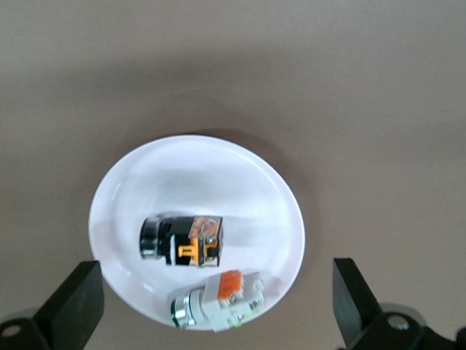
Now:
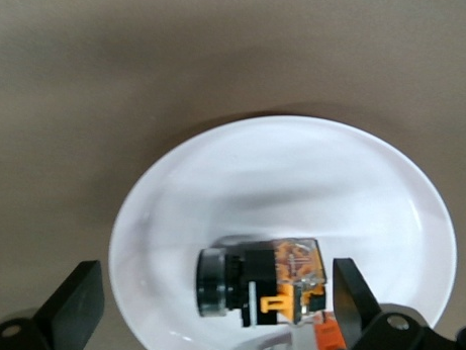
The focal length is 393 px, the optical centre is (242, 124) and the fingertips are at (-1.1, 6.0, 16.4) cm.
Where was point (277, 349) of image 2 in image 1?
[194, 293]
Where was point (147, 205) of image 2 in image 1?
[114, 187]
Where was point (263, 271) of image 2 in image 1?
[181, 229]
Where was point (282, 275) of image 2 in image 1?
[193, 233]
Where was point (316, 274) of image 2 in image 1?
[214, 234]
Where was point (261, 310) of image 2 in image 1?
[178, 254]
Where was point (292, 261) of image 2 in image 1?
[202, 227]
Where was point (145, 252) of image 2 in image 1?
[111, 217]
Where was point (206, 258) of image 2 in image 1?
[148, 223]
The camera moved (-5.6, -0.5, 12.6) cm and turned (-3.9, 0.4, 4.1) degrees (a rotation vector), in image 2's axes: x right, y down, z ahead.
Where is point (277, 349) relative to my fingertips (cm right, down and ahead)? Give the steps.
Same point in image 1: (194, 293)
Lens distortion: small
Corrected for the turn = (194, 293) rotated by (3.9, -0.4, -4.1) degrees = (203, 265)
Shift in y = 265 - 349 = -84 px
Pixels from centre = 265 - 124 = 141 px
Depth = (focal length * move down - pixels from centre * move ahead) / shift = (393 * (-0.5) - 141 * 12.6) / (-84) = (-196.5 - 1776.6) / (-84) = -1973.1 / (-84) = 23.5 cm
Right of the camera: about 2.1 cm
Down from the camera: about 13.6 cm
From the fingertips = (right, down, depth) - fingertips = (2.1, 13.6, 23.5) - (-1.1, 6.0, 16.4) = (3.2, 7.6, 7.1) cm
Between the fingers? no
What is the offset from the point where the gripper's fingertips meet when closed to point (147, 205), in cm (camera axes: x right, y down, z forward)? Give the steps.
Same point in image 1: (114, 187)
Lens distortion: small
Corrected for the turn = (114, 187) rotated by (3.9, -0.4, -4.1) degrees = (116, 169)
Shift in y = 169 - 205 = -36 px
Pixels from centre = 169 - 124 = 45 px
Depth = (focal length * move down - pixels from centre * move ahead) / shift = (393 * (-0.5) - 45 * 12.6) / (-36) = (-196.5 - 567) / (-36) = -763.5 / (-36) = 21.2 cm
Right of the camera = (x - centre x) * depth / focal length = (147 - 242) * 21.2 / 393 = -5.1 cm
Down from the camera = (y - centre y) * depth / focal length = (205 - 124) * 21.2 / 393 = 4.4 cm
From the fingertips = (right, down, depth) - fingertips = (-5.1, 4.4, 21.2) - (-1.1, 6.0, 16.4) = (-4.0, -1.6, 4.8) cm
Between the fingers? no
